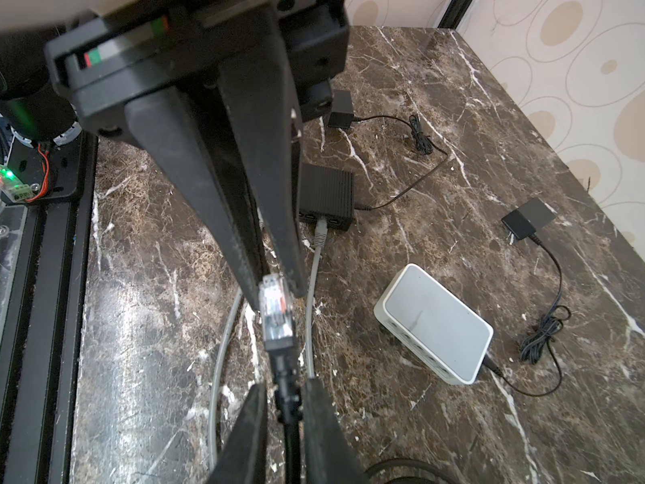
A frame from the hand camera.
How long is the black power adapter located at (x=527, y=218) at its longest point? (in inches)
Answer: 2.3 in
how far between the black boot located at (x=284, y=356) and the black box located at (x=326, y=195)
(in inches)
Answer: 9.7 in
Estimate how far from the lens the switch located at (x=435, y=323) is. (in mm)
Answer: 274 mm
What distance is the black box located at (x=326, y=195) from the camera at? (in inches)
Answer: 12.6 in
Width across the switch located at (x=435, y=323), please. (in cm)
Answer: 7.5 cm
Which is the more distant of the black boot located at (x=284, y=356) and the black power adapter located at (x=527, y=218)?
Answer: The black power adapter
